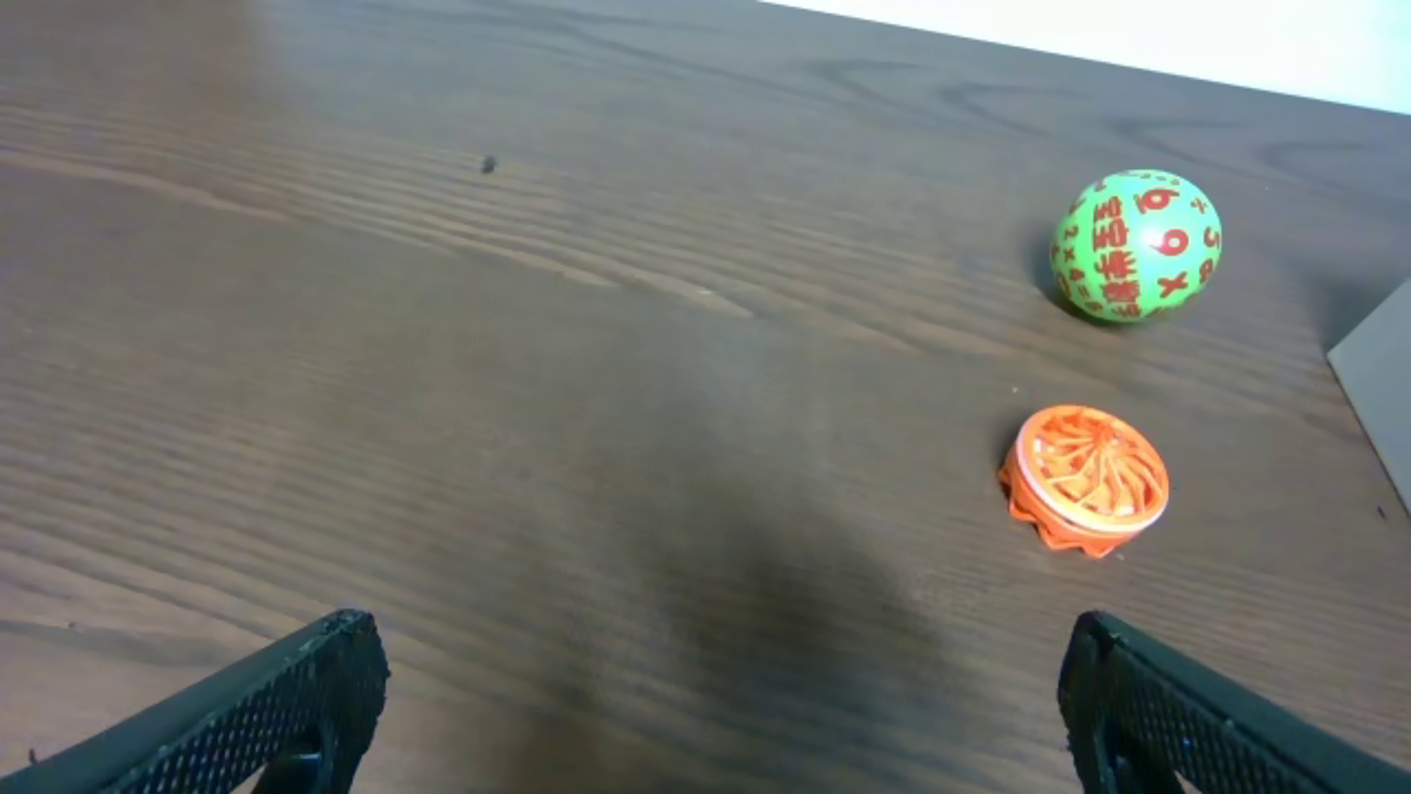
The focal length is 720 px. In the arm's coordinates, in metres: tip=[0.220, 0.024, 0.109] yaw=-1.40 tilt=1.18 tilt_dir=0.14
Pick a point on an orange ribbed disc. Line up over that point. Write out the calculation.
Orange ribbed disc: pixel (1085, 473)
Where the gripper would land: below the image
Gap right in the image ≈ 0.138 m
Gap up in the image ≈ 0.106 m
Image right, in the arm's axes = (cos(yaw), sin(yaw)) = (cos(-1.40), sin(-1.40)) = (0.170, -0.985)
Image up, in the arm's axes = (-sin(yaw), cos(yaw)) = (0.985, 0.170)
Move = gap right · image right + gap up · image up = 0.138 · (0.170, -0.985) + 0.106 · (0.985, 0.170) = (0.128, -0.118) m
New position = tip + move = (0.220, 0.024) + (0.128, -0.118) = (0.348, -0.094) m
Length of the move = √(0.128² + (-0.118)²) = 0.174 m
Already lined up (within 0.02 m)? 0.174 ≥ 0.02, so no
